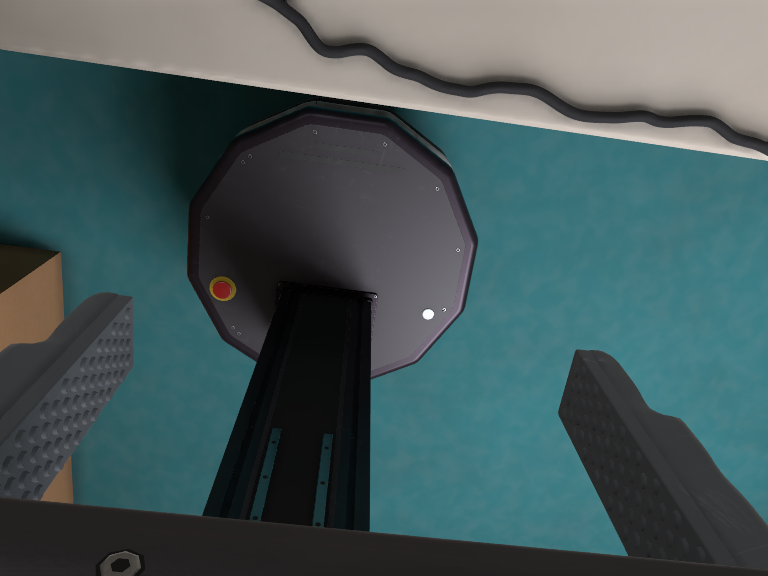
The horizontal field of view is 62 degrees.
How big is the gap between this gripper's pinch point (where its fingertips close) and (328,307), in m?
0.92

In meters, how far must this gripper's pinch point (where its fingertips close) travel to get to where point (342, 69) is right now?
0.44

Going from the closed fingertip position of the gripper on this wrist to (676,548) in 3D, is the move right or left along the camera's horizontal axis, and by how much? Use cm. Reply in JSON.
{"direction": "right", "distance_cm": 5.6}

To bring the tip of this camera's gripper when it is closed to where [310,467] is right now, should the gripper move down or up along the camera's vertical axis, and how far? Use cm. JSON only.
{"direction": "down", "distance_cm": 17.6}

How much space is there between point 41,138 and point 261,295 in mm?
591

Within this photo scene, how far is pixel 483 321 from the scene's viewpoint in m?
1.46

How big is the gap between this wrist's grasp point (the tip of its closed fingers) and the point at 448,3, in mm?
453

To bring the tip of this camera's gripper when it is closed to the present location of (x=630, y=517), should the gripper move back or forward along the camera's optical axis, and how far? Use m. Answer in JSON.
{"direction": "back", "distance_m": 0.039}

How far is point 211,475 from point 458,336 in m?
0.72

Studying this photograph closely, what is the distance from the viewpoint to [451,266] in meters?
1.13

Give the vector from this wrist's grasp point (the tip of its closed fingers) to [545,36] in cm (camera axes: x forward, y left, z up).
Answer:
(38.0, -14.5, 23.3)

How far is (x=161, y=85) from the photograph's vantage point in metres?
1.26

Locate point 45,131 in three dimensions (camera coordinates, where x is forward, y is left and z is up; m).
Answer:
(1.287, 0.686, 0.317)

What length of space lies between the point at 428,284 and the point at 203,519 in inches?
42.33

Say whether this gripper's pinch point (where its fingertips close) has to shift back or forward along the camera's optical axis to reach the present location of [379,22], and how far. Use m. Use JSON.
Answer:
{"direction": "forward", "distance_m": 0.374}

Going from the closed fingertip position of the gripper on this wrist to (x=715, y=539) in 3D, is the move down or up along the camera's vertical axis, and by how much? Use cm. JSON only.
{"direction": "down", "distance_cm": 2.3}

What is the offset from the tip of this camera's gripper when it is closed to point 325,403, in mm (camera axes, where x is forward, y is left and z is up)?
(641, 67, -129)

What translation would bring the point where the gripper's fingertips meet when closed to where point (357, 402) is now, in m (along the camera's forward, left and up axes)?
(0.664, 0.027, -0.131)

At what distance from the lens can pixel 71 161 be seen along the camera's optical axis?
51.57 inches

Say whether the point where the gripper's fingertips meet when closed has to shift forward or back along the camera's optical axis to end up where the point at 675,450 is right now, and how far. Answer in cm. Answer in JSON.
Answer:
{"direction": "back", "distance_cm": 4.0}
